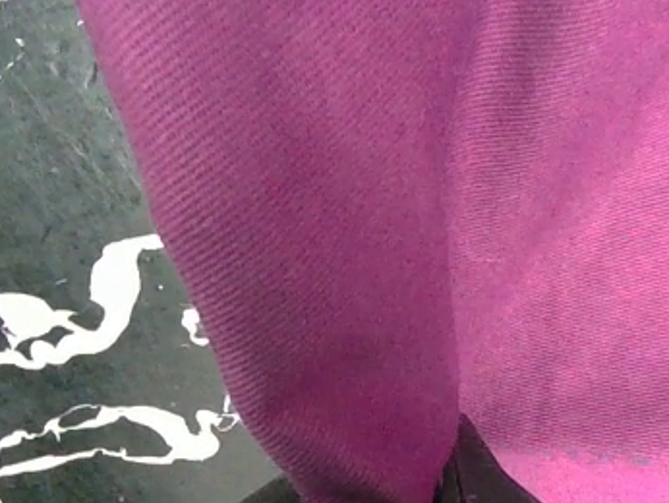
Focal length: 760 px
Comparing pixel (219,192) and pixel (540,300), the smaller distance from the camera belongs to pixel (219,192).
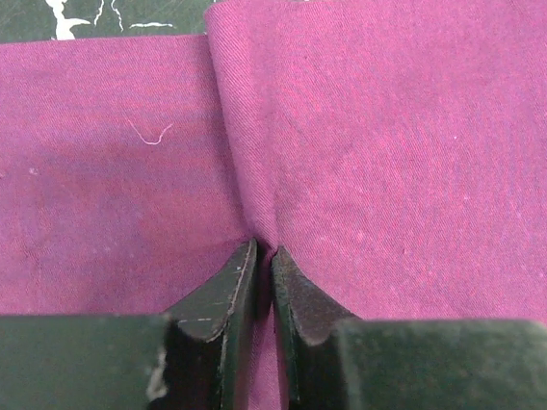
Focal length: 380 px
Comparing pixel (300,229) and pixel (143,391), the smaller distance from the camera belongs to pixel (143,391).
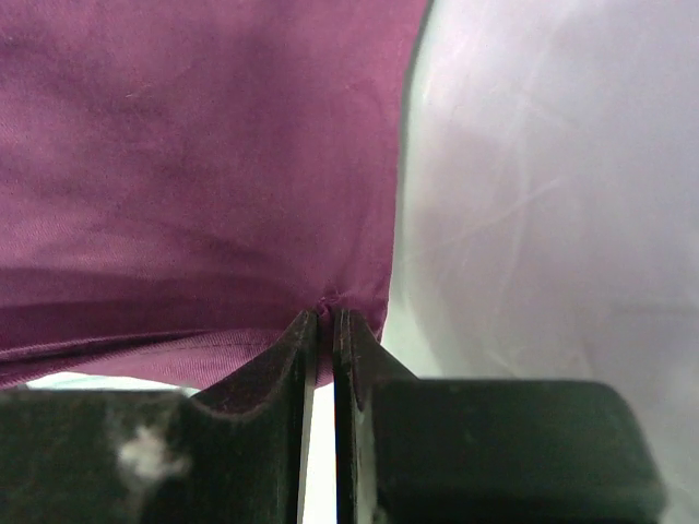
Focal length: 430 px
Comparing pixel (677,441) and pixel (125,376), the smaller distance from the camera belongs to pixel (677,441).
